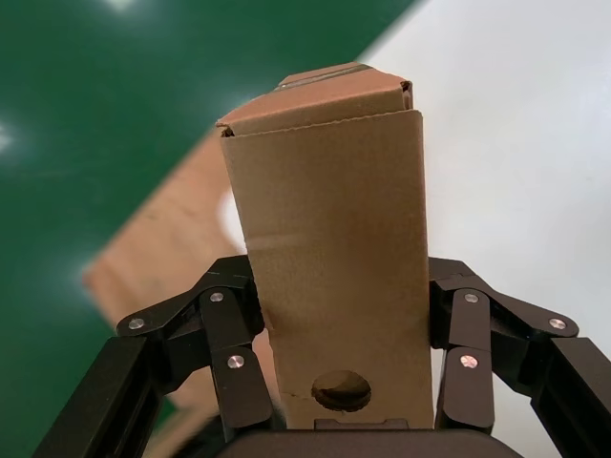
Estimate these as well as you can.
Would the spot at pixel <450, 187> be farther from the viewpoint than the spot at pixel <7, 400>? -> No
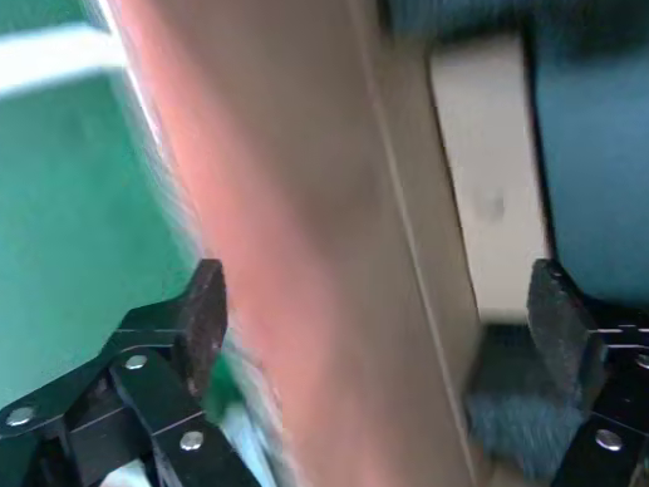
Would the spot at pixel <633, 397> be farther from the viewpoint than the spot at pixel <642, 340>? -> No
